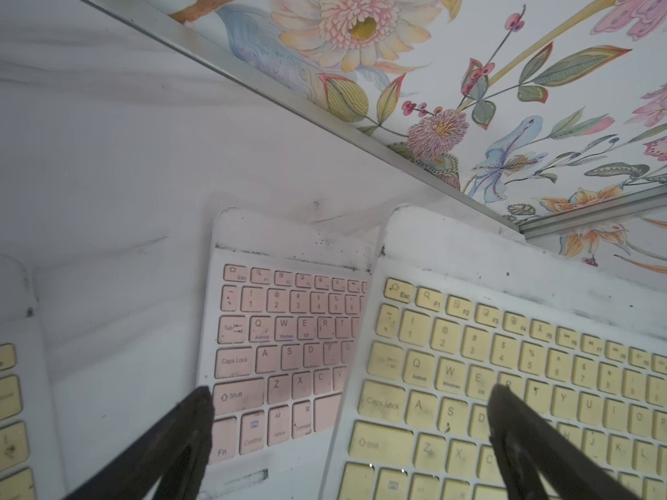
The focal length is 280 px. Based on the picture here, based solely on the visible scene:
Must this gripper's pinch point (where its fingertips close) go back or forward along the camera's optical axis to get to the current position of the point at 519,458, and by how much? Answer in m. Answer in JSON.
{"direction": "back", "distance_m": 0.018}

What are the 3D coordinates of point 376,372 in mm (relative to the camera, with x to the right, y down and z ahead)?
(18, 47, 114)

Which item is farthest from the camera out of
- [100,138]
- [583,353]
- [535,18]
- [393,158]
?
[393,158]

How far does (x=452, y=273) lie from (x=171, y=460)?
0.12 metres

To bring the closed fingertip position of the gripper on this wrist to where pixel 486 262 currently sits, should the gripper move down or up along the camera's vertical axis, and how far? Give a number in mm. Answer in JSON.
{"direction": "up", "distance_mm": 43}

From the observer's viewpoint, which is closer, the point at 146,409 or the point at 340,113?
the point at 146,409

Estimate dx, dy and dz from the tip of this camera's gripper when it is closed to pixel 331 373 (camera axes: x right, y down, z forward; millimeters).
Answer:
(-8, 35, 109)

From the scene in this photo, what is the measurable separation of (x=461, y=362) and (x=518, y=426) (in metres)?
0.04

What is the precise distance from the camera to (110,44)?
171 millimetres

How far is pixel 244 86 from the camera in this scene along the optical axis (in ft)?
0.75

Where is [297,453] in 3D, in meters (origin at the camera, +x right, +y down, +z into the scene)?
(-0.022, 0.119, 0.181)

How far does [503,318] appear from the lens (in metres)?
0.13

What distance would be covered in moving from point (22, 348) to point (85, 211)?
0.06 metres

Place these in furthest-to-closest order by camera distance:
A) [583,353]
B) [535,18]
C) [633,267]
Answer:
[633,267] → [535,18] → [583,353]

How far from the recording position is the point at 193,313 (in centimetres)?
17.0

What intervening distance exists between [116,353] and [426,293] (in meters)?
0.15

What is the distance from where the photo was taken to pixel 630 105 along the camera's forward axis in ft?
1.07

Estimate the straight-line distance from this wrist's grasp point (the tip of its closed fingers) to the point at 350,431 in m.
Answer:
0.02

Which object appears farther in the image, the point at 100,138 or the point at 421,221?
the point at 100,138

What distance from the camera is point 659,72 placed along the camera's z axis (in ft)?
0.93

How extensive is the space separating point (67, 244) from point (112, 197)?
0.03 meters

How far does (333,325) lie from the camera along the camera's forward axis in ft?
0.70

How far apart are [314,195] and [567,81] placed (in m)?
0.32

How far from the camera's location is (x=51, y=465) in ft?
0.41

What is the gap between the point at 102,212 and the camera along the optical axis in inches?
6.00

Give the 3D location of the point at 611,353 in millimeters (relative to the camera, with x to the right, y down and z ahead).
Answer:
(141, 49, 133)

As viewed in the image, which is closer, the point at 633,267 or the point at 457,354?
the point at 457,354
